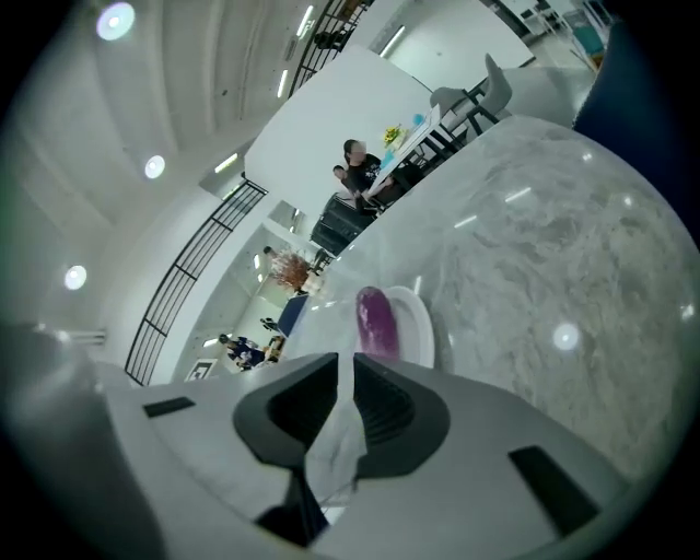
How far apart are pixel x=241, y=183 and pixel x=410, y=256 in real space, point to point in cm?
611.0 centimeters.

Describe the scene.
A gripper with dark jaws is over a glossy grey marbled table, where a purple eggplant rests on a white plate. Behind it is a bright indoor space with white walls, black railings and ceiling lights. People can be seen near another table in the background.

How much is the distance from pixel x=305, y=163 to the eggplant seen at x=377, y=319 in cm?
406.9 centimeters.

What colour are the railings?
Black

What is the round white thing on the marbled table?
A plate

Depth-wise, pixel x=305, y=163 or the eggplant seen at x=377, y=319: which comes first?
The eggplant seen at x=377, y=319.

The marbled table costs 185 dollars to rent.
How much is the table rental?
The table rental costs 185 dollars.

